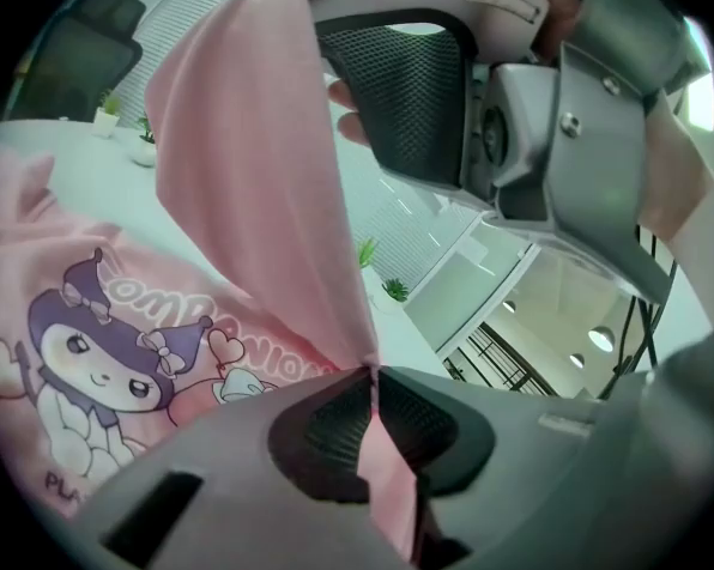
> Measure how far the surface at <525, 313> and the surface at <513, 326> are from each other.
About 0.48 meters.
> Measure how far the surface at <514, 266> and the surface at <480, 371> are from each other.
About 1.16 meters.
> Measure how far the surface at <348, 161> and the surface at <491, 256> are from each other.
About 1.51 meters.
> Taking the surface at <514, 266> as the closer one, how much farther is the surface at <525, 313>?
About 1.96 meters.
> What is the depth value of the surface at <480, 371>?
About 1.56 meters.
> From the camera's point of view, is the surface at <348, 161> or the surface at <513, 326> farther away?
The surface at <513, 326>.
